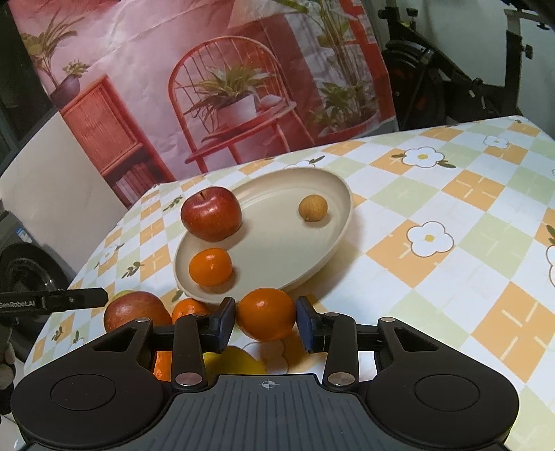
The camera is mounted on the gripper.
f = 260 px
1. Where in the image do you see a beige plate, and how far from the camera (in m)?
column 284, row 250, 0.249m
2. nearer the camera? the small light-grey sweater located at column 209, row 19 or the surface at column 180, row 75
I can't spot any small light-grey sweater.
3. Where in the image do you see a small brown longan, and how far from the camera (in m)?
column 313, row 207, 0.246m
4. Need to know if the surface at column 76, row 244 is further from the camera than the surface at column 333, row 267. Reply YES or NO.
YES
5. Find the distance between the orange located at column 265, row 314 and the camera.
The camera is separated from the orange located at column 265, row 314 by 0.133m.
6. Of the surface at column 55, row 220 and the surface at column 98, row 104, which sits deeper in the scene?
Of the surface at column 55, row 220 and the surface at column 98, row 104, the one farther from the camera is the surface at column 55, row 220.
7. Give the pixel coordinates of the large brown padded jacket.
I can't tell, because I don't see any large brown padded jacket.
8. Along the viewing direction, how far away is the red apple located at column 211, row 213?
Relative to the camera, the red apple located at column 211, row 213 sits at a depth of 0.269m.
